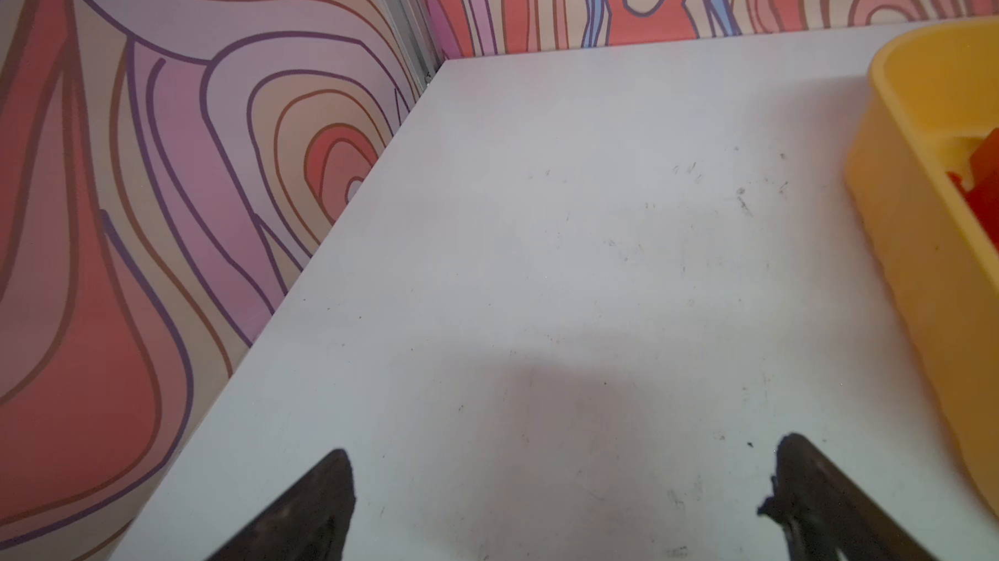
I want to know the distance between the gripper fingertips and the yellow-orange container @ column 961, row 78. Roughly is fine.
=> 31 cm.
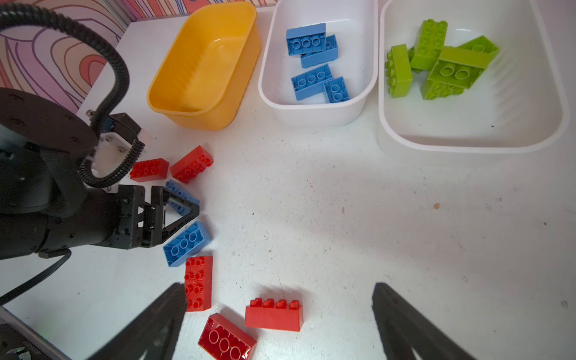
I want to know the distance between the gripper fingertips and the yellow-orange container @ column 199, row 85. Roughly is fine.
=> 44 cm.
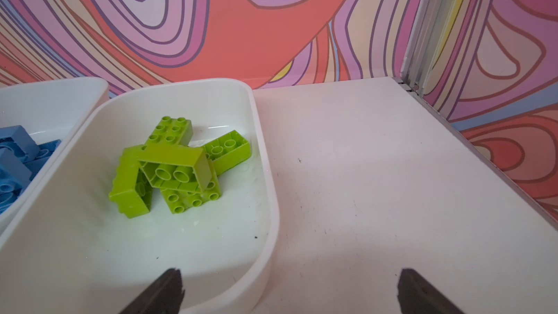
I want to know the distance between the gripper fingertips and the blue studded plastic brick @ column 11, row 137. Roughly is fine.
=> 31 cm.
